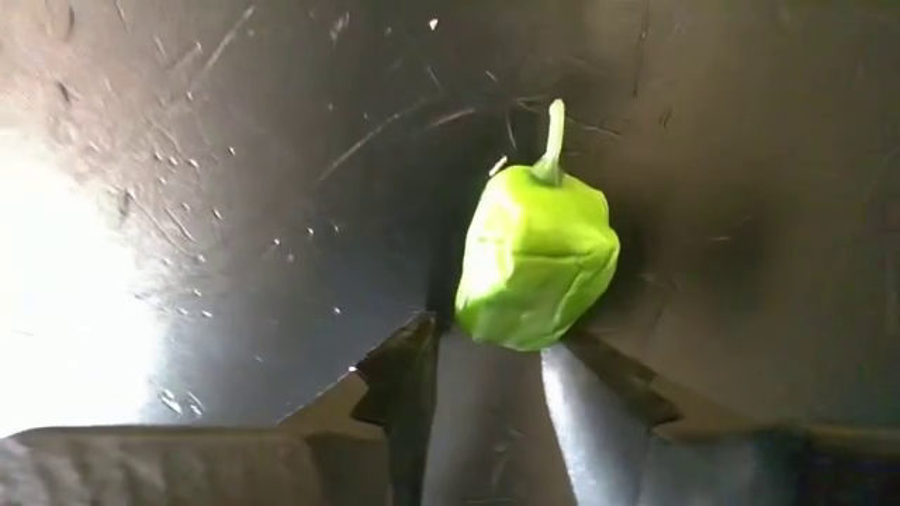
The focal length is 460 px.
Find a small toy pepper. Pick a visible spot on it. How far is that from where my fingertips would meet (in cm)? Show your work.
Where the fingertips would meet: pixel (495, 336), depth: about 11.0 cm
Small toy pepper: pixel (536, 263), depth: about 7.9 cm
Ahead = object depth - fingertip depth = 7.9 - 11.0 = -3.1 cm
Right of the fingertips: about 0.4 cm
Down from the fingertips: about -1.8 cm
Distance = sqrt(ahead^2 + right^2 + down^2) = sqrt((-3.1)^2 + 0.4^2 + (-1.8)^2) = 3.6 cm
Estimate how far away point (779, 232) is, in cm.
9.7
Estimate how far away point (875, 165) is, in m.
0.090
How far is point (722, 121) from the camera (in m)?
0.092
